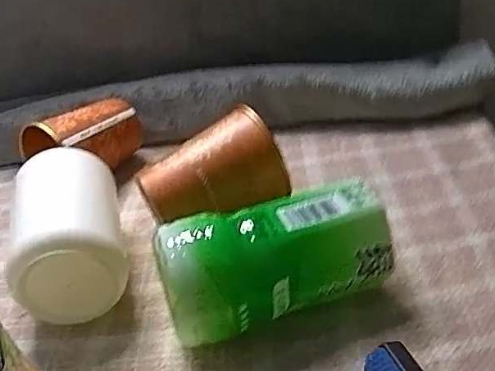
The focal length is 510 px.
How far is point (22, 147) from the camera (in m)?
0.393
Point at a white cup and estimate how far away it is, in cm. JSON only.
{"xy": [68, 264], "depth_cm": 25.8}
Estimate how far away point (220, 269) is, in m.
0.227
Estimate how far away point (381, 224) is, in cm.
23.8
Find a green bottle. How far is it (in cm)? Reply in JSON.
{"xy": [237, 272], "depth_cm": 22.8}
